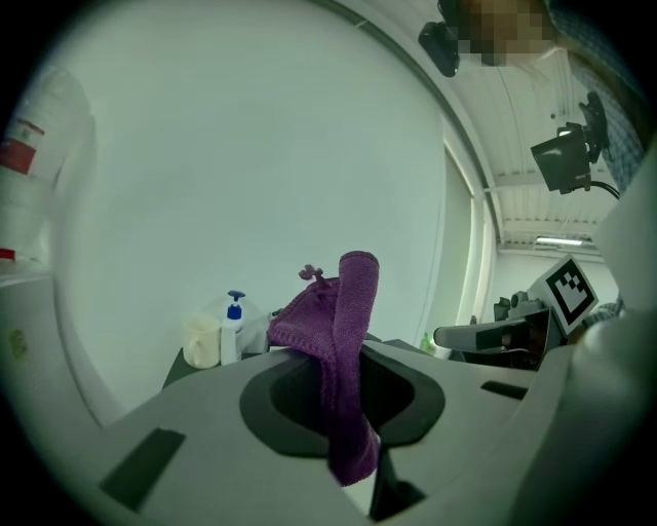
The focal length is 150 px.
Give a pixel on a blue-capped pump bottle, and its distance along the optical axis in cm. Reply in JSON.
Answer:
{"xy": [234, 325], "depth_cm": 28.8}

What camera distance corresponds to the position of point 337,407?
0.083 meters

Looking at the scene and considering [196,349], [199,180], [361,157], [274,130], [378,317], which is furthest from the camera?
[378,317]

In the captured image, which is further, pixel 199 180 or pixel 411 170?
pixel 411 170

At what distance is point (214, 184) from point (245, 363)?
398mm

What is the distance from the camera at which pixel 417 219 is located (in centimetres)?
68.7

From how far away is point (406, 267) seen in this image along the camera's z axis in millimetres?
666

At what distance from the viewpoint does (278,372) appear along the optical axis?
0.061m

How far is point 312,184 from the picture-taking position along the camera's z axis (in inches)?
16.29

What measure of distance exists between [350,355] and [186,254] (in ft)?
1.300

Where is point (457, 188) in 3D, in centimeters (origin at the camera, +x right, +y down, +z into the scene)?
(146.0, -86.7, 139.7)

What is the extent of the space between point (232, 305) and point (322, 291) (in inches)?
11.73

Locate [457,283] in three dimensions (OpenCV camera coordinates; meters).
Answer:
(1.507, 0.236, 1.545)

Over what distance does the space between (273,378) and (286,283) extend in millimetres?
363

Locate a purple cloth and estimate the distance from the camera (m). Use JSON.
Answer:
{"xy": [343, 307], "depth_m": 0.088}

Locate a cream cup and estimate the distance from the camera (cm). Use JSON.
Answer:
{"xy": [202, 341], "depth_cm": 24.1}

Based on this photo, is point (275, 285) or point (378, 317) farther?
point (378, 317)

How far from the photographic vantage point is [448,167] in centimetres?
124.8

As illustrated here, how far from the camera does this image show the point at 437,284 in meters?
1.206

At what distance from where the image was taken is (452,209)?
129.6cm
